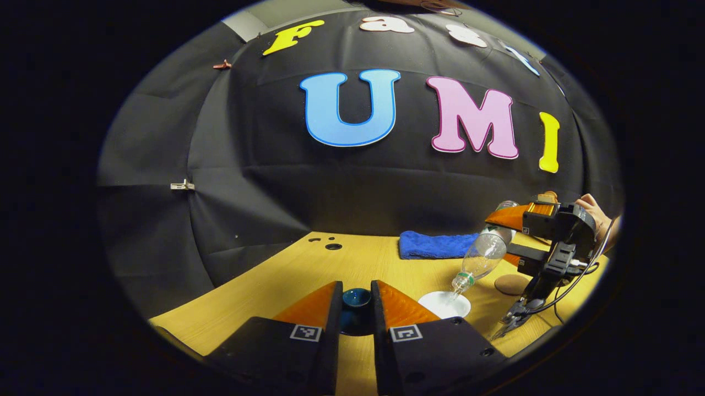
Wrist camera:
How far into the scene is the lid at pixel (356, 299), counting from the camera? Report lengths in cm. 11.7
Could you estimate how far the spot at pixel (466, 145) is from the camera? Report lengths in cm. 42.3
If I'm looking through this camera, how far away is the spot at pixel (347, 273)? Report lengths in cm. 37.4
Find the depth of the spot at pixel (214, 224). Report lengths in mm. 494
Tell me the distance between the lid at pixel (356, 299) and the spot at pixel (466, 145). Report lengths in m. 0.538
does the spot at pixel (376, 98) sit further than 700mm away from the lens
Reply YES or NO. NO
